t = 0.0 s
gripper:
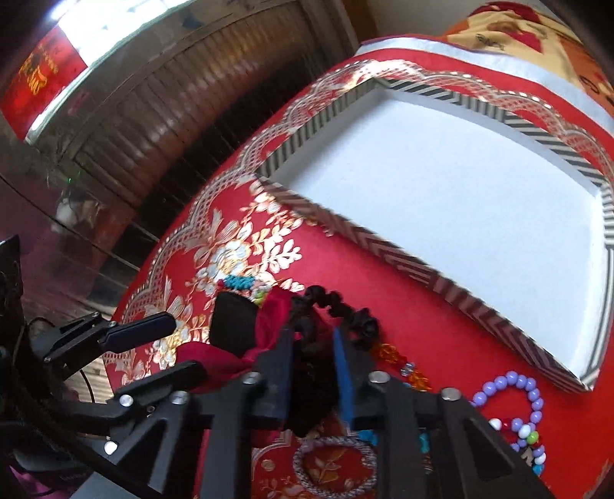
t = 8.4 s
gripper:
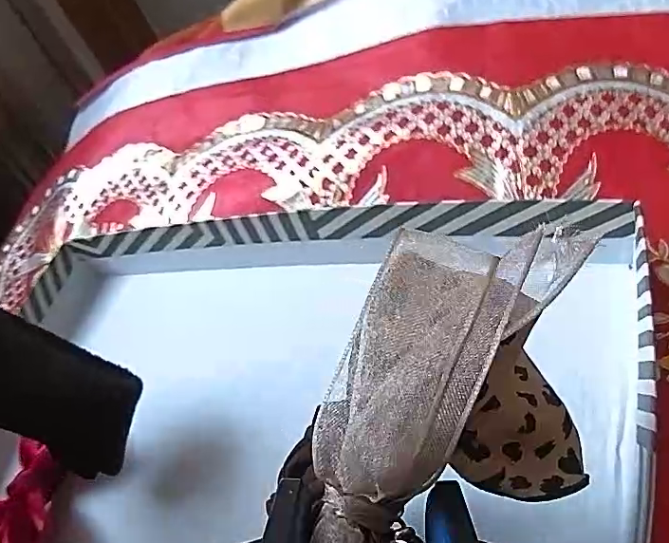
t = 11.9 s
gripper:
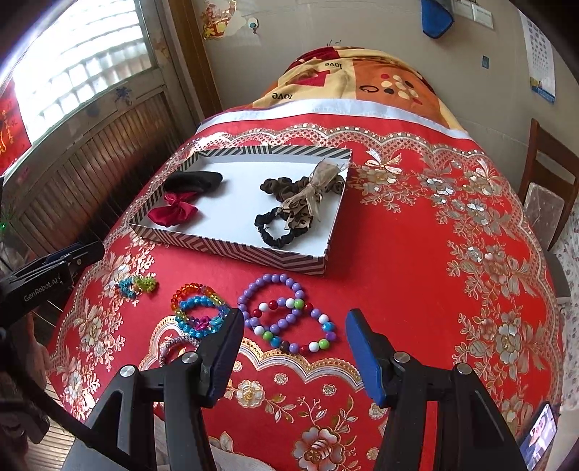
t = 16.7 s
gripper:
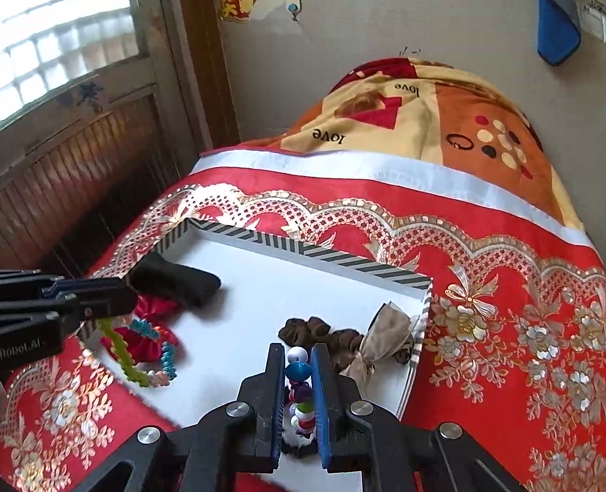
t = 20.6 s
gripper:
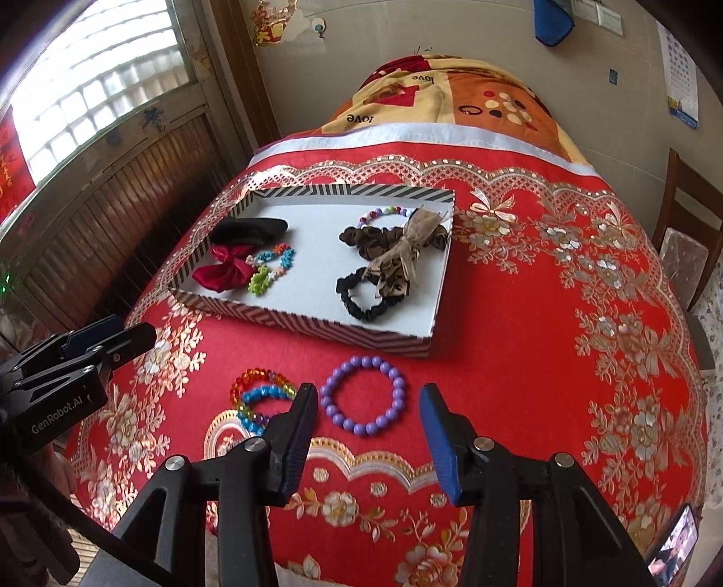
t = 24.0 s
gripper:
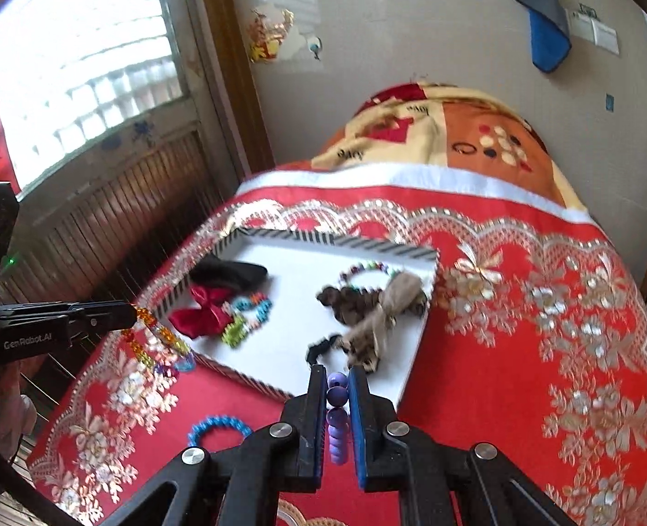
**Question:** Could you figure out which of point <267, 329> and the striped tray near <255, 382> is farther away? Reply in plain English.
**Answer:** Point <267, 329> is the more distant one.

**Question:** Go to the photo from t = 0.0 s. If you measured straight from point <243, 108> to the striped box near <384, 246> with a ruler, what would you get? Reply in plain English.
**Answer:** About 455 mm.

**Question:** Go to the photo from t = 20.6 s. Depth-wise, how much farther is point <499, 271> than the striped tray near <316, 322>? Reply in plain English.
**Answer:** 44 mm, approximately.

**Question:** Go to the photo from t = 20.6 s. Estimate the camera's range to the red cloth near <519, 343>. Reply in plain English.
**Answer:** Approximately 224 mm.

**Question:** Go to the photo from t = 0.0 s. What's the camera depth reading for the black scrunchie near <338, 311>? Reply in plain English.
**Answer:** The black scrunchie near <338, 311> sits about 142 mm away.

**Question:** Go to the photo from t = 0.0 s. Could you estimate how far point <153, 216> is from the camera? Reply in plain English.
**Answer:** Roughly 375 mm.

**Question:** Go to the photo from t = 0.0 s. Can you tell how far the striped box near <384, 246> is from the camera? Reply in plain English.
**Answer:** Estimated at 140 mm.

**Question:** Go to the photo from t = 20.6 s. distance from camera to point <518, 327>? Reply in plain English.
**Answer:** 233 mm, roughly.

